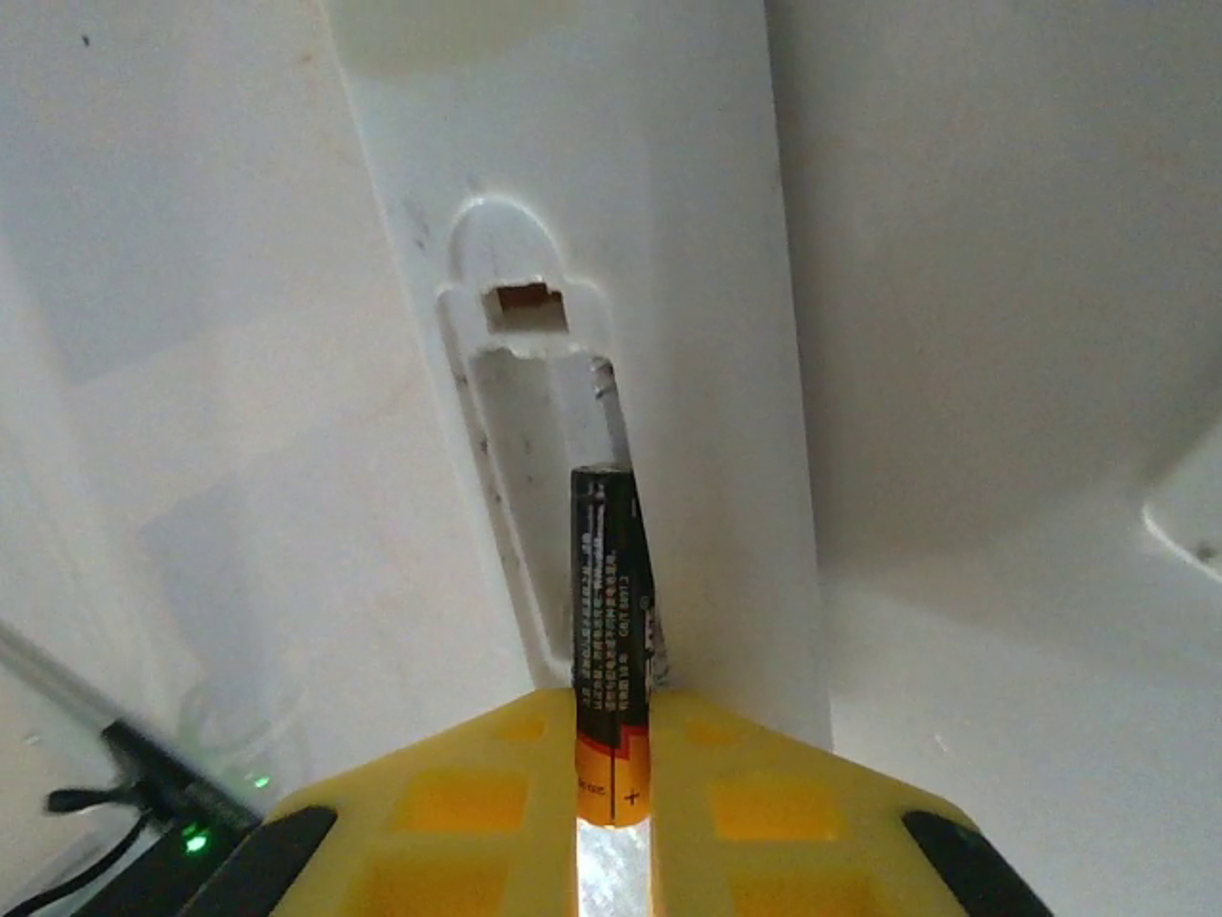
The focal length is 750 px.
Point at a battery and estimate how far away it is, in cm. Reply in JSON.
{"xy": [613, 577], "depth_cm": 8.8}
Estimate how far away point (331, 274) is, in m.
0.130
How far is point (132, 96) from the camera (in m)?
0.137
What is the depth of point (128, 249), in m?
0.163
